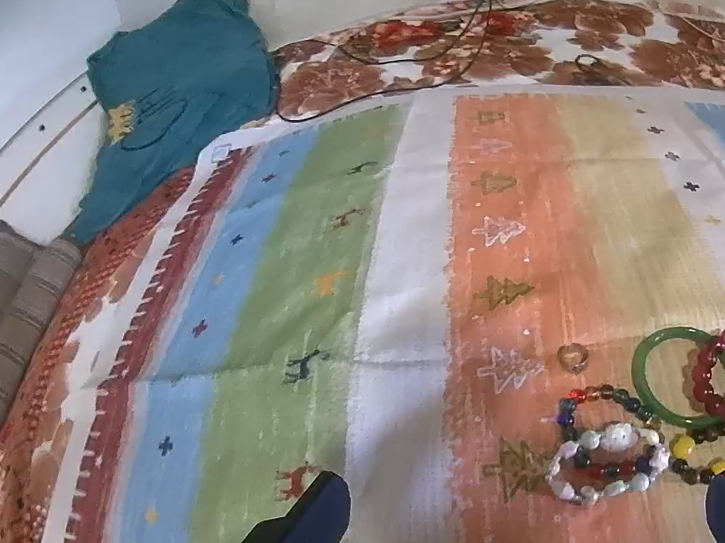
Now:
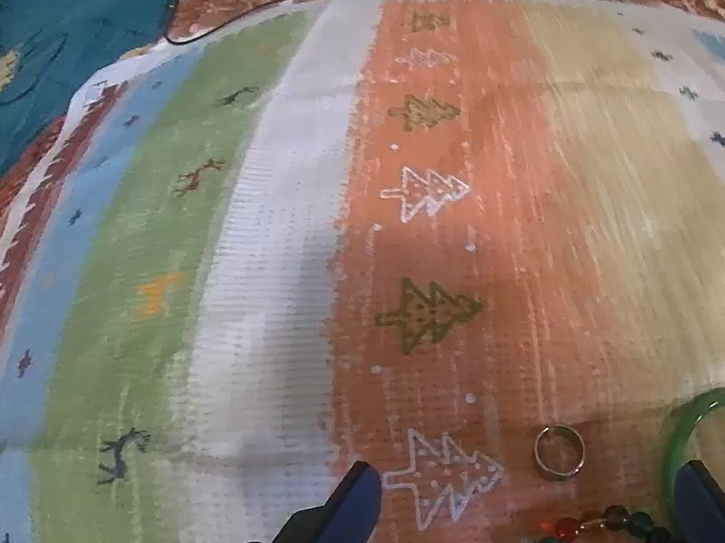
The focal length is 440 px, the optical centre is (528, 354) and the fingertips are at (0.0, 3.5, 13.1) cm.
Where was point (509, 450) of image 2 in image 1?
[548, 357]
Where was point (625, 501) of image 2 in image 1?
[613, 384]
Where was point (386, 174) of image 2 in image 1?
[474, 220]
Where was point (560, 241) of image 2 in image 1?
[579, 254]
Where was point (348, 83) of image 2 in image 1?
[442, 163]
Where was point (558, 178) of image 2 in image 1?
[579, 220]
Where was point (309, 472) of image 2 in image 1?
[434, 369]
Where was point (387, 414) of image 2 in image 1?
[481, 338]
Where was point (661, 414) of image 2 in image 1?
[636, 340]
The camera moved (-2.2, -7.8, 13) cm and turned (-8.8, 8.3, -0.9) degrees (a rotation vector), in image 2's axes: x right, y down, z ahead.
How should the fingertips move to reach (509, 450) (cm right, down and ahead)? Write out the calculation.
Match in image 1: (548, 357)
Lens distortion: small
With the camera's turn undone = (548, 357) rotated by (8.8, -8.3, 0.9) degrees = (484, 289)
Disparity in y = 289 - 450 = -161 px
Pixels from centre = 289 - 354 = -65 px
Depth = (focal length * move down - pixels from centre * move ahead) / disparity = (440 * (-7.8) - (-65) * 13) / (-161) = (-3432 - (-845)) / (-161) = -2587 / (-161) = 16.1 cm
Right of the camera = (x - centre x) * depth / focal length = (509 - 528) * 16.1 / 440 = -0.7 cm
Down from the camera = (y - centre y) * depth / focal length = (450 - 354) * 16.1 / 440 = 3.5 cm
Offset = (right, down, depth) - fingertips = (-0.7, 3.5, 16.1) - (0.0, 3.5, 13.1) = (-0.7, 0.0, 3.0) cm
Between the fingers? no
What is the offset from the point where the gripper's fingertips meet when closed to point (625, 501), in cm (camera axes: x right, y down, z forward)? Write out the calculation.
Match in image 1: (613, 384)
Lens distortion: small
With the camera's turn undone = (613, 384) rotated by (8.8, -8.3, 0.9) degrees = (548, 317)
Disparity in y = 317 - 501 = -184 px
Pixels from centre = 317 - 354 = -37 px
Depth = (focal length * move down - pixels from centre * move ahead) / disparity = (440 * (-7.8) - (-37) * 13) / (-184) = (-3432 - (-481)) / (-184) = -2951 / (-184) = 16.0 cm
Right of the camera: about 3.8 cm
Down from the camera: about 5.7 cm
Offset = (right, down, depth) - fingertips = (3.8, 5.7, 16.0) - (0.0, 3.5, 13.1) = (3.8, 2.2, 2.9) cm
Between the fingers? no
